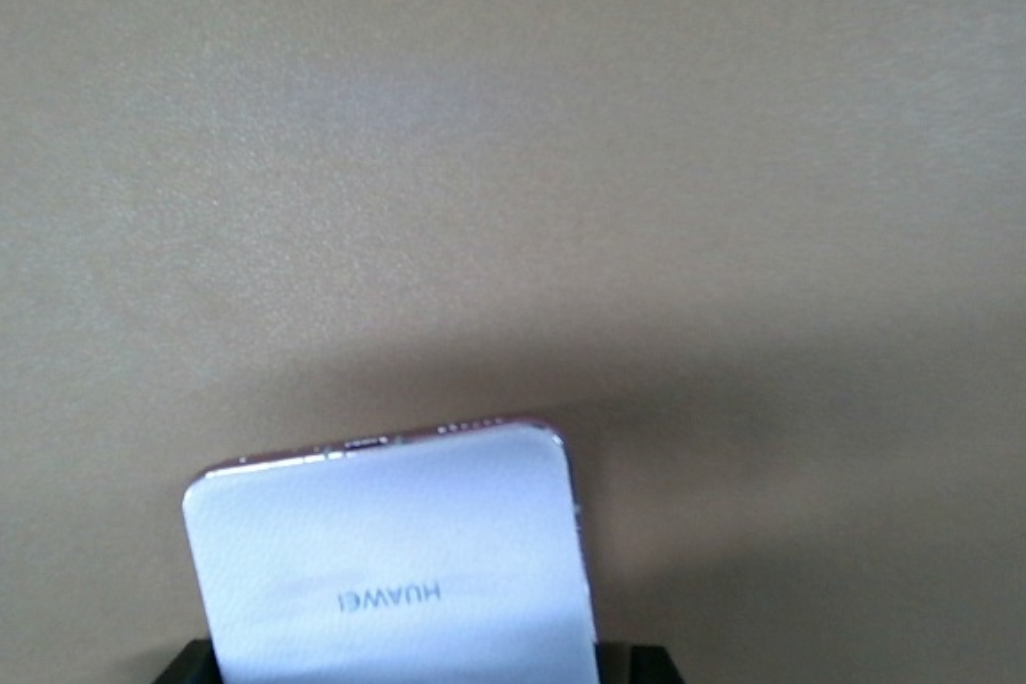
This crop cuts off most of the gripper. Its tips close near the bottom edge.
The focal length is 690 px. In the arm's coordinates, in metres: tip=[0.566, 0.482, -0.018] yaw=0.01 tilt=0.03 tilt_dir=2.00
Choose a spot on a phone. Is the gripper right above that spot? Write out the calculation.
Phone: at (394, 585)
Going straight down, the gripper lands at: (434, 661)
Offset right in the picture ≈ -0.004 m
Offset up in the picture ≈ 0.031 m
Picture right, in the arm's axes = (cos(yaw), sin(yaw)) = (cos(0.01), sin(0.01)) = (1.000, 0.010)
Picture up, in the arm's axes = (-sin(yaw), cos(yaw)) = (-0.010, 1.000)
Move = offset right × picture right + offset up × picture up = -0.004 × (1.000, 0.010) + 0.031 × (-0.010, 1.000) = (-0.004, 0.031) m
New position = tip + move = (0.566, 0.482) + (-0.004, 0.031) = (0.562, 0.513) m
Length of the move = √((-0.004)² + 0.031²) = 0.031 m
Lined up (within 0.02 m)? 0.031 ≥ 0.02, so no
